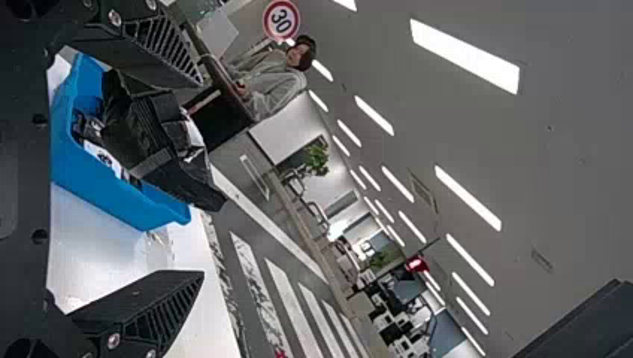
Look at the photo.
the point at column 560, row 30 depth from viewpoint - 1.88 m
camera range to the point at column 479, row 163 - 3.66 m
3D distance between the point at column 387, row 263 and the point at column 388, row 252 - 0.24 m
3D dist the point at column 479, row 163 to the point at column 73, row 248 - 3.88 m
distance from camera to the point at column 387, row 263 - 7.33 m
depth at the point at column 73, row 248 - 0.40 m
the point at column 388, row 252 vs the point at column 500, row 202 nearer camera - the point at column 500, row 202
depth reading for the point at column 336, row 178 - 7.38 m
